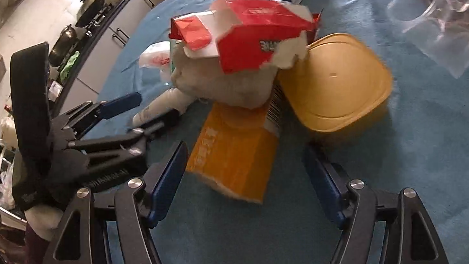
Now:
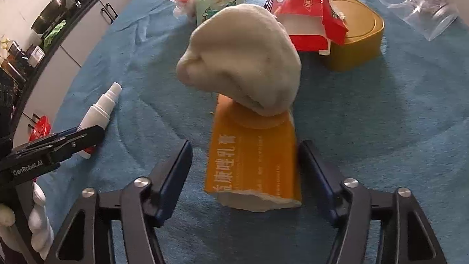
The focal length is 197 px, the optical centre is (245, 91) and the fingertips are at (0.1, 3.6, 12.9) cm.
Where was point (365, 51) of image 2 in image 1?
[367, 122]
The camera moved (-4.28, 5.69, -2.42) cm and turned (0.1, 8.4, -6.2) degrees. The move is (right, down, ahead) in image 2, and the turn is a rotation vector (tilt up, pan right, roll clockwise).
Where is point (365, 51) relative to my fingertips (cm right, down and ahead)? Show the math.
In image 1: (367, 122)
Lens distortion: too large to triangulate
Estimated depth ≈ 13.4 cm
Right of the camera ≈ 9.6 cm
Down from the camera ≈ -3.2 cm
Offset = (right, down, depth) - fingertips = (9.6, -3.2, 13.4) - (0.1, 3.6, 12.9) = (9.5, -6.8, 0.5) cm
Would closing now pinch that exact spot? no
